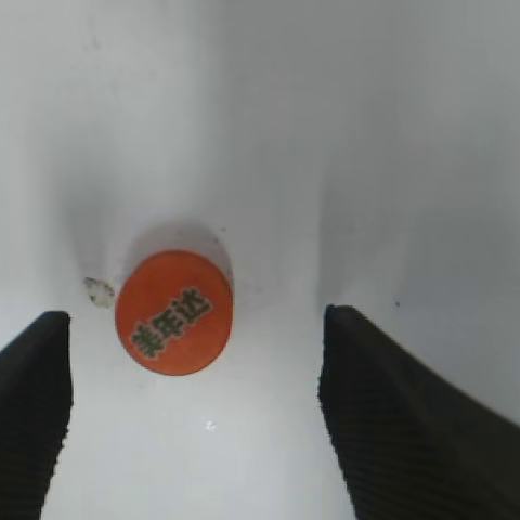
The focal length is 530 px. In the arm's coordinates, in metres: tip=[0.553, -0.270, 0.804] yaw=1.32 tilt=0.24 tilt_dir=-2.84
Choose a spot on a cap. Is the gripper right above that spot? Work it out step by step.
Cap: at (176, 312)
Going straight down, the gripper lands at: (200, 341)
Error right in the picture ≈ -0.006 m
Error up in the picture ≈ 0.008 m
Picture right, in the arm's axes = (cos(yaw), sin(yaw)) = (cos(1.32), sin(1.32)) = (0.248, 0.969)
Picture up, in the arm's axes = (-sin(yaw), cos(yaw)) = (-0.969, 0.248)
Move = error right × picture right + error up × picture up = -0.006 × (0.248, 0.969) + 0.008 × (-0.969, 0.248) = (-0.009, -0.004) m
Goal = tip + move = (0.553, -0.270) + (-0.009, -0.004) = (0.544, -0.274) m
Distance to move = √((-0.009)² + (-0.004)²) = 0.010 m
Lined up (within 0.02 m)? 0.010 < 0.02, so yes
